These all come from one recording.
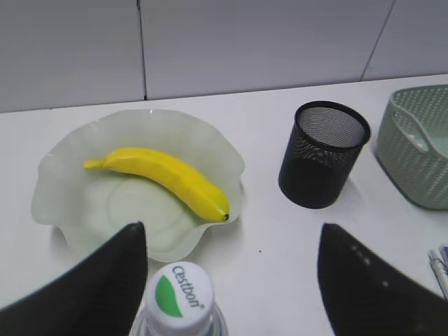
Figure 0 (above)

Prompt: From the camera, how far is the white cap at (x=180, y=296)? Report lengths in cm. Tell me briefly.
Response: Approximately 15.0 centimeters.

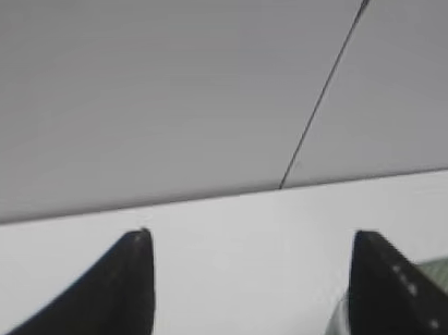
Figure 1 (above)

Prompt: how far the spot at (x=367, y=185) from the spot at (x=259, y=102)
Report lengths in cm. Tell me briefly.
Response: It's about 18.0 centimeters.

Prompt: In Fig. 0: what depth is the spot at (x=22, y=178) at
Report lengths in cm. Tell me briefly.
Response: That's 40.3 centimeters.

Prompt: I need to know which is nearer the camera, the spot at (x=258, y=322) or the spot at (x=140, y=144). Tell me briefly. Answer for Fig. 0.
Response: The closer one is the spot at (x=258, y=322).

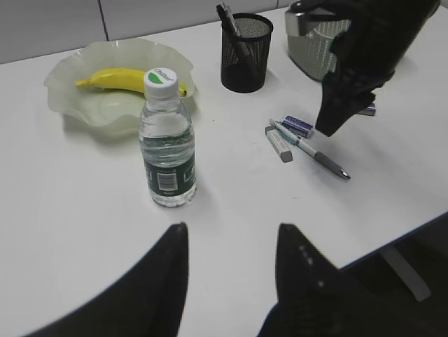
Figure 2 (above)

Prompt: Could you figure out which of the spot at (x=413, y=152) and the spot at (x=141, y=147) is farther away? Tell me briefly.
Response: I think the spot at (x=413, y=152).

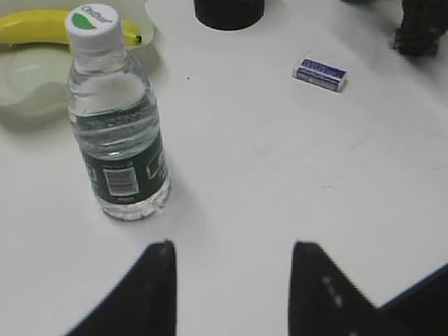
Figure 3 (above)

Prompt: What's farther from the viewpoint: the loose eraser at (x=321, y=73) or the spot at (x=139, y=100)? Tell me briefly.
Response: It would be the loose eraser at (x=321, y=73).

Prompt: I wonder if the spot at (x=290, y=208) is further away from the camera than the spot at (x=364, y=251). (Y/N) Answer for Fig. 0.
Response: Y

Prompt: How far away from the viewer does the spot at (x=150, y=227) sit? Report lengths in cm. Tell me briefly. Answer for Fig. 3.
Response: About 41.6 centimeters.

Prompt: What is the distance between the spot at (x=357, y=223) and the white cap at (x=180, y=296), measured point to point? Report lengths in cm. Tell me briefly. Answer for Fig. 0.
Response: About 30.4 centimeters, straight-line.

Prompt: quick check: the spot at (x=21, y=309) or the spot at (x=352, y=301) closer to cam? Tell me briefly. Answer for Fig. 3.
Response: The spot at (x=352, y=301) is the nearer one.

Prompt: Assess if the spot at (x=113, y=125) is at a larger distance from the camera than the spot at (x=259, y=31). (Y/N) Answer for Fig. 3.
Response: N

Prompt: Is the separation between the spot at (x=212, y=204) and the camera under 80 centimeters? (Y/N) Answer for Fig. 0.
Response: Y

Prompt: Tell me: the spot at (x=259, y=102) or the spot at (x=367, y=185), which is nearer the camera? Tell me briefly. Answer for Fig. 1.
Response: The spot at (x=259, y=102) sits closer.

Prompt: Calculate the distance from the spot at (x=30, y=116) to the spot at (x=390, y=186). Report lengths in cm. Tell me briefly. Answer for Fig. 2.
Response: Just about 52.2 centimeters.

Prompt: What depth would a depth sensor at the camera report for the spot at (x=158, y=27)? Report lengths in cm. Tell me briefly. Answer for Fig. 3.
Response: Approximately 57.4 centimeters.

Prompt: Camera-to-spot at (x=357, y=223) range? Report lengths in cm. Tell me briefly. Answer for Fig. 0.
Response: Approximately 39.9 centimeters.

